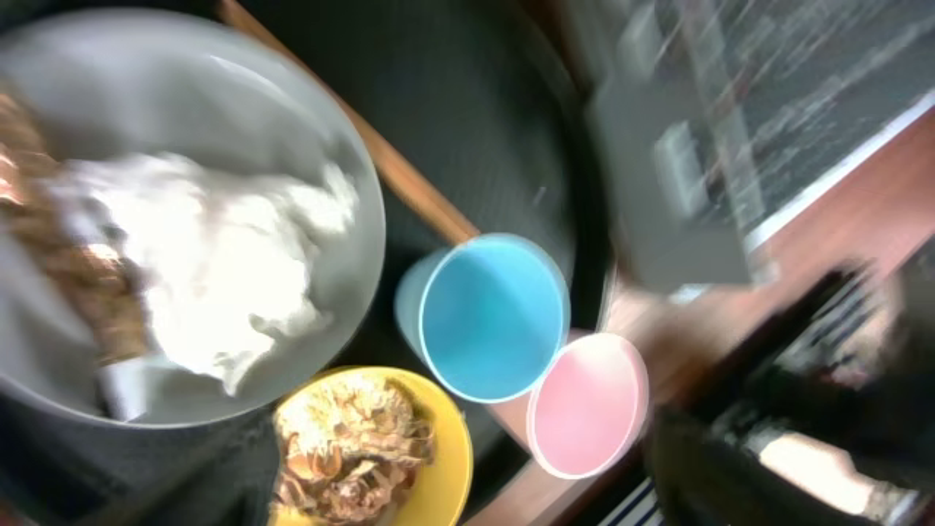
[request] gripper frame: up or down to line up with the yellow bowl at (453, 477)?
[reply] Down
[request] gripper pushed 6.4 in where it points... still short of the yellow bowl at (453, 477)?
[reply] No
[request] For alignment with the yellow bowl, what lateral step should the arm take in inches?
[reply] 0.3 in to the left
